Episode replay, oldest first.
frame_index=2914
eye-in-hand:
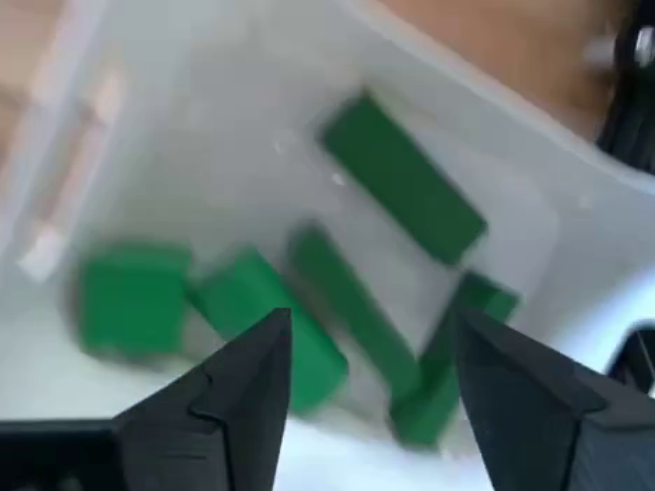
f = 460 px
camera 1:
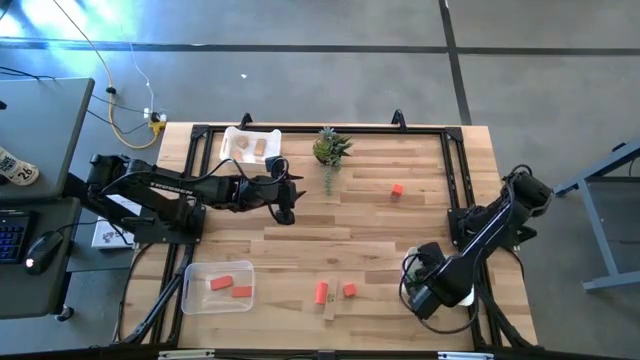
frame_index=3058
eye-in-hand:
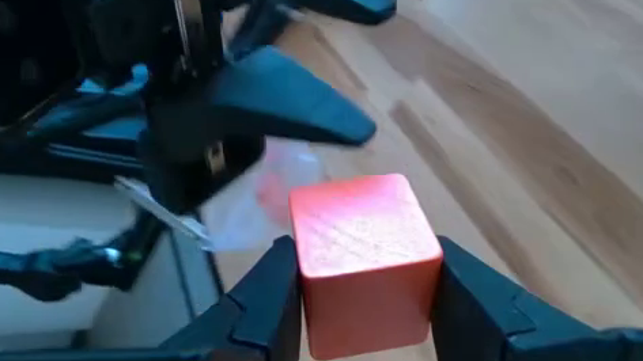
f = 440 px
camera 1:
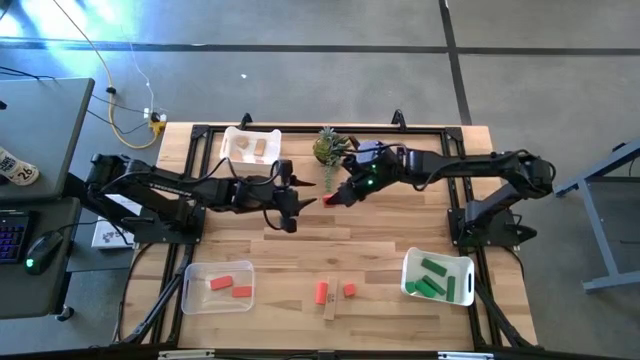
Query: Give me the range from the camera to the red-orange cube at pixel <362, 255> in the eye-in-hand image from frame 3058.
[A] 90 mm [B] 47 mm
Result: [A] 90 mm
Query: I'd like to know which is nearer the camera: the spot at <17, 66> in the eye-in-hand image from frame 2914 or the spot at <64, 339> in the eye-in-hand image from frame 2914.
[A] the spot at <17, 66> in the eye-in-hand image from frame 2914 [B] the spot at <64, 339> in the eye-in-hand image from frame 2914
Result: [A] the spot at <17, 66> in the eye-in-hand image from frame 2914
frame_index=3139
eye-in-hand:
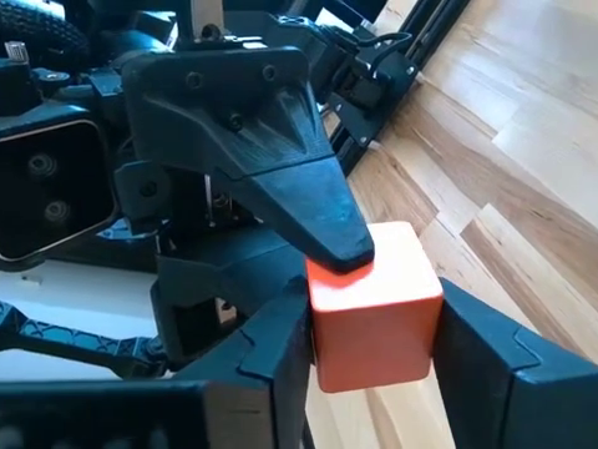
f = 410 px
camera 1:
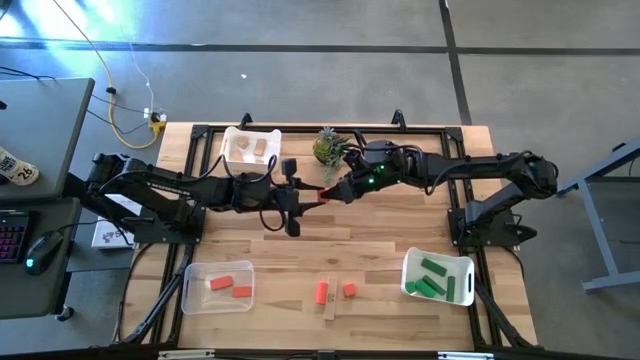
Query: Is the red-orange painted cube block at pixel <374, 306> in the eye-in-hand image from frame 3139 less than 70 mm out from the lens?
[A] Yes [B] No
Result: [B] No
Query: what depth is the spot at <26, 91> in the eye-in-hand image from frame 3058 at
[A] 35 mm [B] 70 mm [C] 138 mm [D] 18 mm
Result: [C] 138 mm
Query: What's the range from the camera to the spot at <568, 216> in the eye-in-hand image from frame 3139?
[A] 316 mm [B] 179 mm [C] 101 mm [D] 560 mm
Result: [A] 316 mm
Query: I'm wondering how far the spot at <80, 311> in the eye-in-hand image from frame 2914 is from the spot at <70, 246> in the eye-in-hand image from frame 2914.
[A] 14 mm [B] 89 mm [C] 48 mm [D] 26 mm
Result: [D] 26 mm
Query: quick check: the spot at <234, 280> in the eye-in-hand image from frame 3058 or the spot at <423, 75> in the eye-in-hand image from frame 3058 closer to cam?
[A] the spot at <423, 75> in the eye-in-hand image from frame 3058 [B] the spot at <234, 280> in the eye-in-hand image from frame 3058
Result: [A] the spot at <423, 75> in the eye-in-hand image from frame 3058
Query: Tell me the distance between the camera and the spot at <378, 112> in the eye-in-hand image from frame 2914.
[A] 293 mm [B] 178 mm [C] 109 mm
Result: [B] 178 mm
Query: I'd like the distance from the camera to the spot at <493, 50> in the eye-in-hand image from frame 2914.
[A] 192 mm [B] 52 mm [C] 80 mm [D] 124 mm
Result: [A] 192 mm
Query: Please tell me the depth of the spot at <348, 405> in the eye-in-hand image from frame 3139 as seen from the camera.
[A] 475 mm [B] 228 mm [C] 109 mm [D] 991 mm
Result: [A] 475 mm
